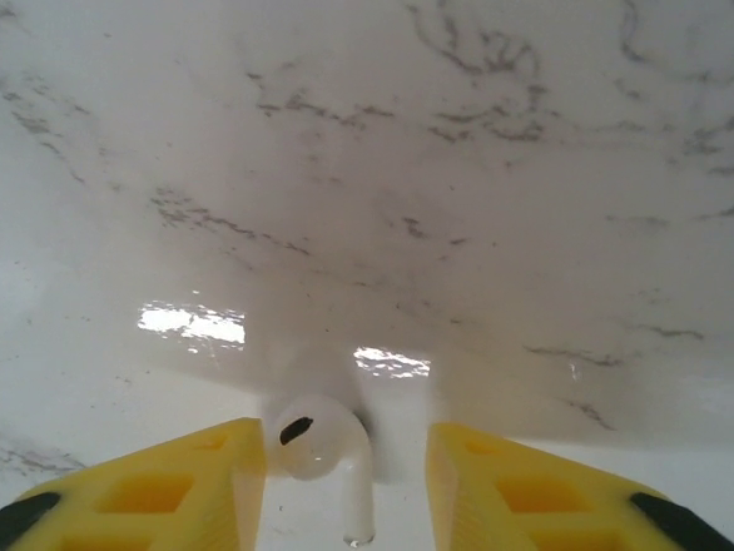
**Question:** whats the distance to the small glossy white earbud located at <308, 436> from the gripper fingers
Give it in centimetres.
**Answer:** 0.7

